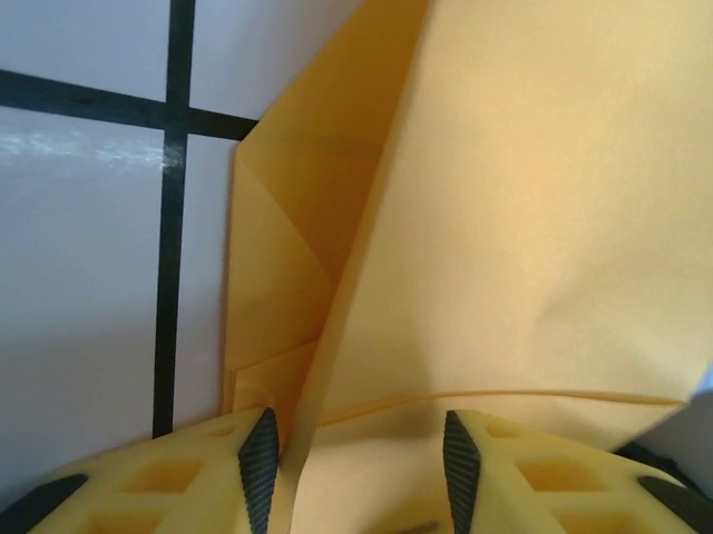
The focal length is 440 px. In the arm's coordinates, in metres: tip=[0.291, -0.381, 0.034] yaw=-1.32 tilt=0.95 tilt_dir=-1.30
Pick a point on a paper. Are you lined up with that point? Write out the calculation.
Paper: at (535, 223)
Going straight down, the gripper lands at: (361, 429)
Gap right in the picture ≈ 0.034 m
Gap up in the picture ≈ 0.041 m
Picture right, in the arm's axes = (cos(yaw), sin(yaw)) = (cos(-1.32), sin(-1.32)) = (0.248, -0.969)
Picture up, in the arm's axes = (-sin(yaw), cos(yaw)) = (0.969, 0.248)
Move = gap right * picture right + gap up * picture up = 0.034 * (0.248, -0.969) + 0.041 * (0.969, 0.248) = (0.048, -0.023) m
Goal = tip + move = (0.291, -0.381) + (0.048, -0.023) = (0.339, -0.404) m
Distance to move = sqrt(0.048^2 + (-0.023)^2) = 0.053 m
Lined up (within 0.02 m)? 0.053 >= 0.02, so no
